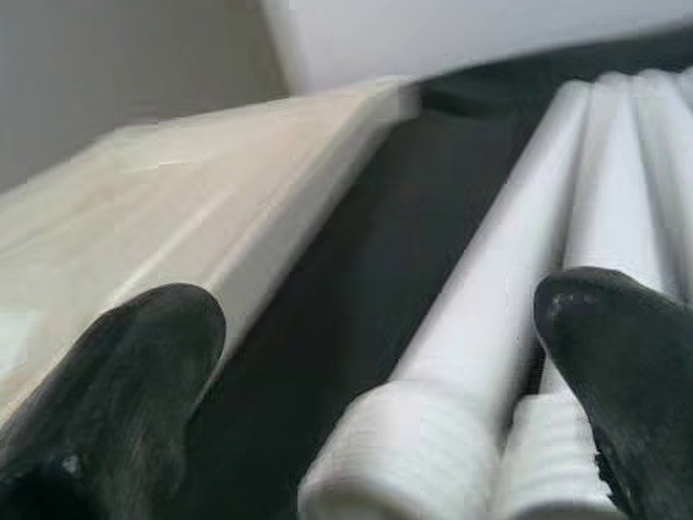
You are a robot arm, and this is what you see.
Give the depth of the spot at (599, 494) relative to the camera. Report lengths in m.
0.099m.

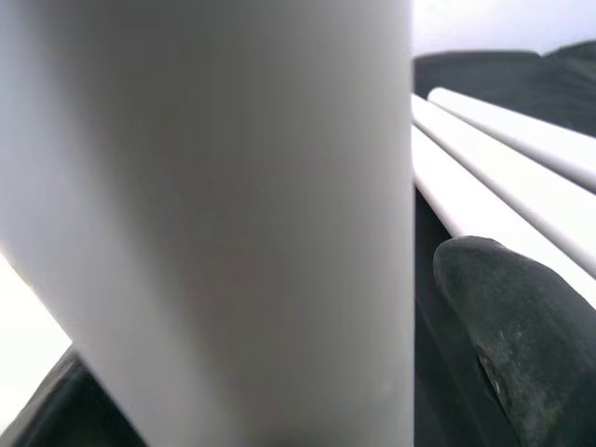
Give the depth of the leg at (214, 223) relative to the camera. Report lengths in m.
0.045m.

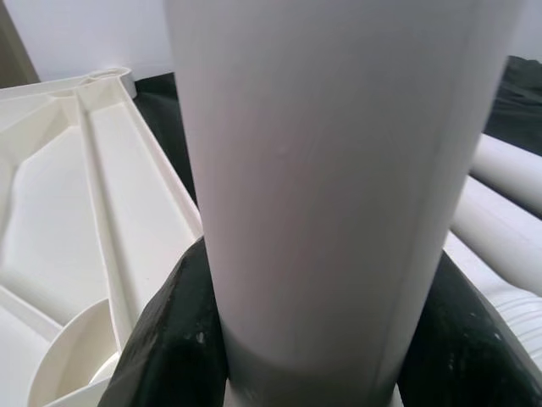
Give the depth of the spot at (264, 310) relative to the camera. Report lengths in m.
0.054m.

